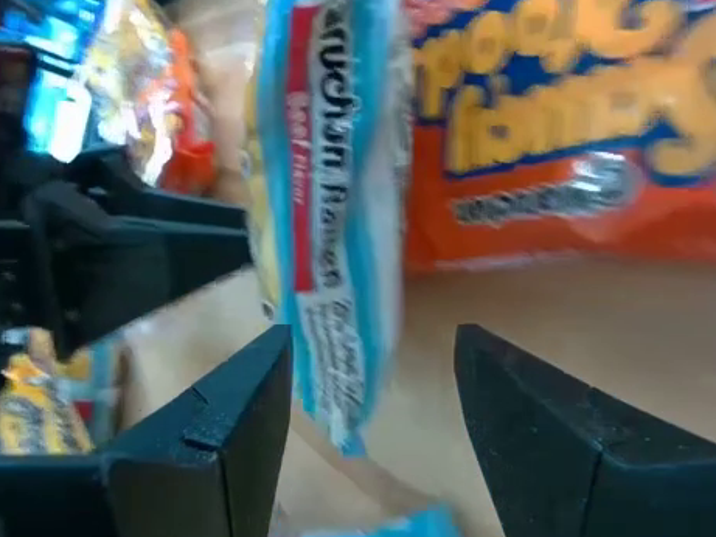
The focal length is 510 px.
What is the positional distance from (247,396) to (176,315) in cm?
27.6

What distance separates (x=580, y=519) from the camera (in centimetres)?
6.6

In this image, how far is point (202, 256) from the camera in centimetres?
18.6

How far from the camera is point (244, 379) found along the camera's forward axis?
77 mm

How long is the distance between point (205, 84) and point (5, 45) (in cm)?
18.2

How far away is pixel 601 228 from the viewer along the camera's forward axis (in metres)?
0.11

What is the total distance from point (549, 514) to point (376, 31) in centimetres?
8.7

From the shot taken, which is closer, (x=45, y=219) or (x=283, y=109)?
(x=283, y=109)

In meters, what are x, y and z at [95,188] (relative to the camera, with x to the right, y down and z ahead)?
(-0.121, -0.037, 0.227)

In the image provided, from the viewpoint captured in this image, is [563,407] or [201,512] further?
[563,407]

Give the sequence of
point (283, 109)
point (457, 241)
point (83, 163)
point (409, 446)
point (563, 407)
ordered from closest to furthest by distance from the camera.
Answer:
point (563, 407), point (283, 109), point (457, 241), point (409, 446), point (83, 163)

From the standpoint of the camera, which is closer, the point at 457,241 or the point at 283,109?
the point at 283,109

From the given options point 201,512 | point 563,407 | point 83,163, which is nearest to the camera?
point 201,512

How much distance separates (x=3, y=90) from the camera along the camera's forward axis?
18.2 centimetres

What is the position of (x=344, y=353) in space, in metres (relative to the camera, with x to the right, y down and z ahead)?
(-0.004, 0.021, 0.125)

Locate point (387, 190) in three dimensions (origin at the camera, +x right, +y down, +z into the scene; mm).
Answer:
(6, -17, 113)

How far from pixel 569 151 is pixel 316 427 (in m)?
0.15

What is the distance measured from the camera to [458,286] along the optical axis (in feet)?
0.56

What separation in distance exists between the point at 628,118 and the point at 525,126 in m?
0.02

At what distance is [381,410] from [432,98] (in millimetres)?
111

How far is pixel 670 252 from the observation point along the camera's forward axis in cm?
10.7

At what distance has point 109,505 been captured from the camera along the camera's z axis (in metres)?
0.03

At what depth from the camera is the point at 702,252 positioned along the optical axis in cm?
10.3
